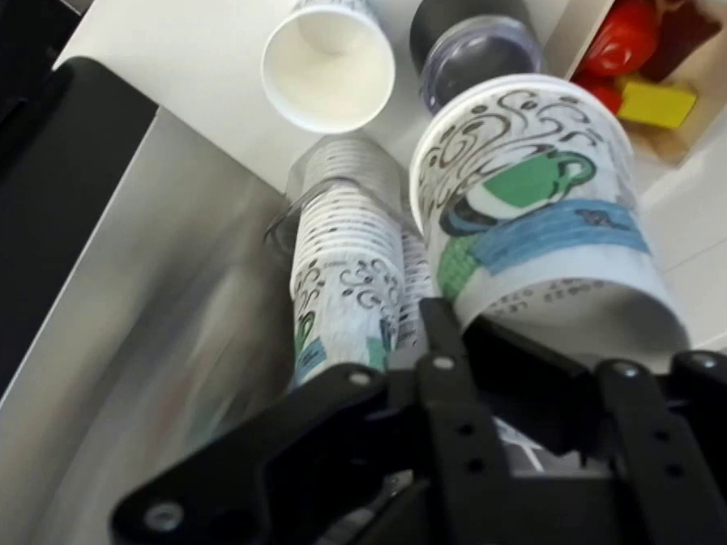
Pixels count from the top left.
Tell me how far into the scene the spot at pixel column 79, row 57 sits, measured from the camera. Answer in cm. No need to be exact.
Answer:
The spot at pixel column 79, row 57 sits about 50 cm away.
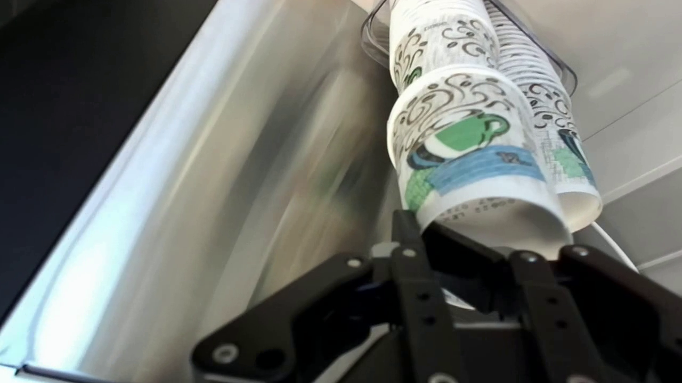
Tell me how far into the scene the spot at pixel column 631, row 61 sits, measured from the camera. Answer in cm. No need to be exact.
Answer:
The spot at pixel column 631, row 61 sits about 49 cm away.
